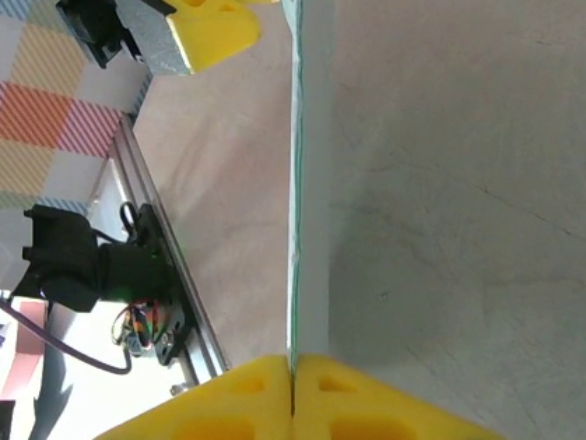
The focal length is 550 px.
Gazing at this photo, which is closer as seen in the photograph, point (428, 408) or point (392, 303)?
point (428, 408)

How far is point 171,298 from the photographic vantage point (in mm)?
563

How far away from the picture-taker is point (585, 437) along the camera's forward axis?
237 millimetres

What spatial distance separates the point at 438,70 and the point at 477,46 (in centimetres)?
2.8

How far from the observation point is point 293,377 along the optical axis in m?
0.084

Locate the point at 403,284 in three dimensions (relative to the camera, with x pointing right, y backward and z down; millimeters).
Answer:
(65, -328, 37)

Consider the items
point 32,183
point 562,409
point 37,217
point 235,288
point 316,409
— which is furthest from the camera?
point 32,183

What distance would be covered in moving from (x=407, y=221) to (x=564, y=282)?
3.96 inches

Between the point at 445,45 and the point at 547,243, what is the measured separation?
0.447 ft

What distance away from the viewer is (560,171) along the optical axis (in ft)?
0.849

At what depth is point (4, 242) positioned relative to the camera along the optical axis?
48.4 cm

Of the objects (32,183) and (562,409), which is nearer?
(562,409)

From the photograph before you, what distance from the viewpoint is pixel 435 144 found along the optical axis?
322 mm

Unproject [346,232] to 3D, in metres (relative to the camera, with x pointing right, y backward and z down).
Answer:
(0.036, -0.375, 0.008)

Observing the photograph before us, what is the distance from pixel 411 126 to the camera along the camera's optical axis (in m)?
0.339

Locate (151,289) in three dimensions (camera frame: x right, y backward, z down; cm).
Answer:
(-14.7, -57.6, 7.2)

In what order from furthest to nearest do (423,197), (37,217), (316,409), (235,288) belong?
(37,217)
(235,288)
(423,197)
(316,409)

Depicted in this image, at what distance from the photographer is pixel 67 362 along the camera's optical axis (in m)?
0.842

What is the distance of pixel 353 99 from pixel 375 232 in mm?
101

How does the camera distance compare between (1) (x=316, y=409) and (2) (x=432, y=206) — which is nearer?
(1) (x=316, y=409)

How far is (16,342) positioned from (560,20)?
899mm

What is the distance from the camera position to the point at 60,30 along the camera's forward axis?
705mm

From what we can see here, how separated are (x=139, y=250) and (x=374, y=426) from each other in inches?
21.30
